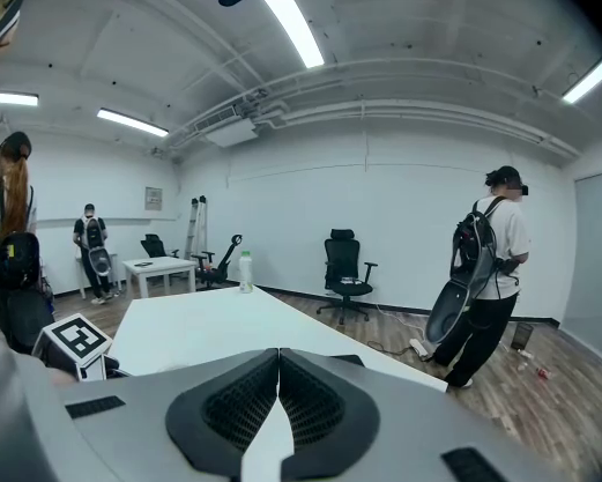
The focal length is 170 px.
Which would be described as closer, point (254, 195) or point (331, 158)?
point (331, 158)

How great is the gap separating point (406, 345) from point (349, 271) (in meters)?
1.165

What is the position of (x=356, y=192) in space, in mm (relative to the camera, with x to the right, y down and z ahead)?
(815, -716, 2533)

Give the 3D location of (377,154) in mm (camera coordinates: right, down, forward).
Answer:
(1136, -1290, 2430)

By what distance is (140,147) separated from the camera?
279.9 cm

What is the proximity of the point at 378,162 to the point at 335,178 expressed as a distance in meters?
0.673

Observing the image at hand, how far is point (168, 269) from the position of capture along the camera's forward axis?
4.117ft

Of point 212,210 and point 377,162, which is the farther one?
point 212,210

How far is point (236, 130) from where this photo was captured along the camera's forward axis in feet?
8.409

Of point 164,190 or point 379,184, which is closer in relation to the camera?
point 379,184

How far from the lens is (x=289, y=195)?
112.82 inches

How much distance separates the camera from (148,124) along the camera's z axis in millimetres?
1927

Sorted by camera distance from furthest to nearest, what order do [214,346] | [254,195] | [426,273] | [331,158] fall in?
[254,195] > [331,158] > [426,273] > [214,346]

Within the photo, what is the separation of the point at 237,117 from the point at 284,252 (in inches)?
90.15

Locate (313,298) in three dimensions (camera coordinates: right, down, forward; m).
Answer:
(0.216, 0.931, 2.737)

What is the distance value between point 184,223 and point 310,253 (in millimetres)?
3201

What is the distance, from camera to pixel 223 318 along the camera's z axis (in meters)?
0.517

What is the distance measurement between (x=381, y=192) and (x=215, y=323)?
259.3 cm

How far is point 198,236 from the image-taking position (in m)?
3.377

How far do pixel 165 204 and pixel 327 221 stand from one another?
379.5 cm

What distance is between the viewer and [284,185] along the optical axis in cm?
289.6

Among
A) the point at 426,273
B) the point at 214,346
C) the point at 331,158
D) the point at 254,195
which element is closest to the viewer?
the point at 214,346

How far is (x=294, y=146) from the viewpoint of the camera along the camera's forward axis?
111.98 inches
